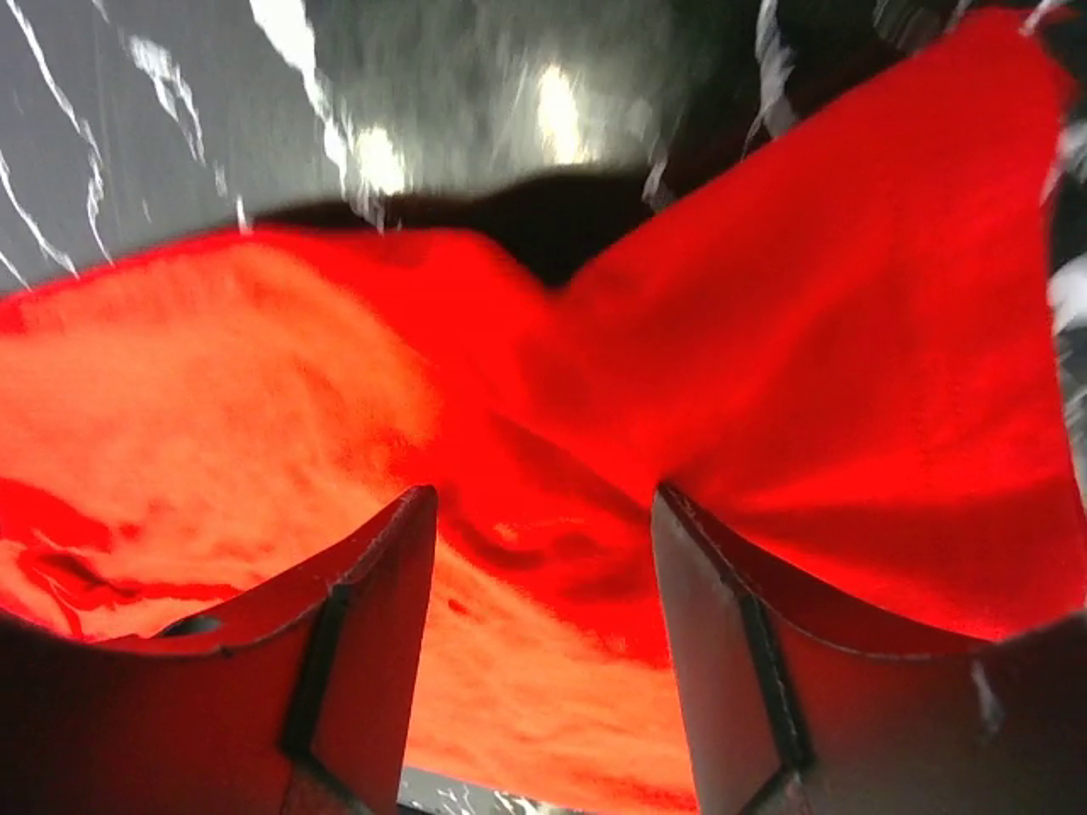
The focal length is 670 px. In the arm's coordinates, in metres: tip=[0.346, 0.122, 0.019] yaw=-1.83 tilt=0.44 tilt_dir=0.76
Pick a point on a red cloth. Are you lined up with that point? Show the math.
Red cloth: pixel (817, 348)
Going straight down, the gripper lands at: (553, 481)
Offset right in the image ~ 0.048 m
Offset up in the image ~ 0.045 m
Image right, in the arm's axes = (cos(yaw), sin(yaw)) = (cos(-1.83), sin(-1.83)) = (-0.256, -0.967)
Image up, in the arm's axes = (-sin(yaw), cos(yaw)) = (0.967, -0.256)
Move = offset right * image right + offset up * image up = 0.048 * (-0.256, -0.967) + 0.045 * (0.967, -0.256) = (0.031, -0.058) m
Goal = tip + move = (0.346, 0.122) + (0.031, -0.058) = (0.377, 0.064) m
Length of the move = sqrt(0.031**2 + (-0.058)**2) = 0.066 m
Lined up (within 0.02 m)? 0.066 >= 0.02, so no
